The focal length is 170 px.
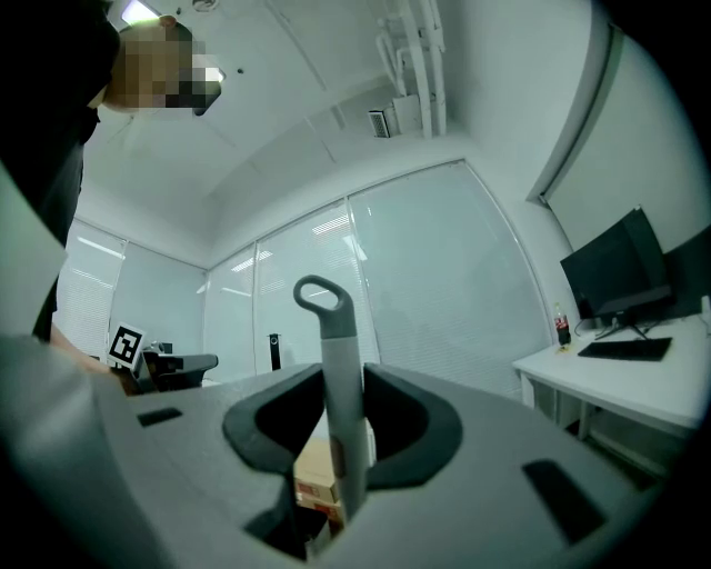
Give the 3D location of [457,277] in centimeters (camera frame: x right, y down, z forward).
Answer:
(66.0, -4.2, 95.0)

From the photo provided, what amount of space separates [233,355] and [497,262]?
2.393 m

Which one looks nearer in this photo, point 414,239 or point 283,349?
point 414,239

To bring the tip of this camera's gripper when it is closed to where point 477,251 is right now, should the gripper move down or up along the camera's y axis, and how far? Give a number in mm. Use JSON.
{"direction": "up", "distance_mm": 262}

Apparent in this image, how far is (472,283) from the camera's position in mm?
906

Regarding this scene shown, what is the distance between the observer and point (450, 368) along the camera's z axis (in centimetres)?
85.2

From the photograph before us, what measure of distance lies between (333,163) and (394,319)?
5.452ft

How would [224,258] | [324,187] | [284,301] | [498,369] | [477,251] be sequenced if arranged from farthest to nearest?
[224,258] → [324,187] → [284,301] → [477,251] → [498,369]

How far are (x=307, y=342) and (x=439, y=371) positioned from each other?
3.041ft

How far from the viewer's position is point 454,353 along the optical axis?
2.827ft

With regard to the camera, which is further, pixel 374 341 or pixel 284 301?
pixel 284 301

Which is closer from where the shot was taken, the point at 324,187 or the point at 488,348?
the point at 488,348

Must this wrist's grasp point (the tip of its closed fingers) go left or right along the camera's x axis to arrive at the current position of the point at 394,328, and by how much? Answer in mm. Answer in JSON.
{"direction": "right", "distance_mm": 282}

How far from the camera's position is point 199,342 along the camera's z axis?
5.470 feet

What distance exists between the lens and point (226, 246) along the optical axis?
195.0cm

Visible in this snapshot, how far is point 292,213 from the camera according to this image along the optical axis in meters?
1.581

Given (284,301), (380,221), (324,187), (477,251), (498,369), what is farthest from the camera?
(324,187)

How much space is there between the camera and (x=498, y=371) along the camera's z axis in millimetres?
732

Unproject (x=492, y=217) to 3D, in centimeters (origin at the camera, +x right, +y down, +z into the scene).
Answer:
(98.0, -46.4, 92.1)

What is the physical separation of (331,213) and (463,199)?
107.5 centimetres

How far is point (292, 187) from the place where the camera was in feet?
5.599

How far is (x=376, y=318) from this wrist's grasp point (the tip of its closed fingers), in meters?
1.008

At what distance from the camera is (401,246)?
1130 millimetres

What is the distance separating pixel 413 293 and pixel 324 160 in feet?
5.628

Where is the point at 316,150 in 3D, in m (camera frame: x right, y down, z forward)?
(-0.442, -1.667, 1.756)

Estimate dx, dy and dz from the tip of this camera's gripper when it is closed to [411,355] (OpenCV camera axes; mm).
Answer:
(375, 382, 847)

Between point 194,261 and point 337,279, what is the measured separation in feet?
7.047
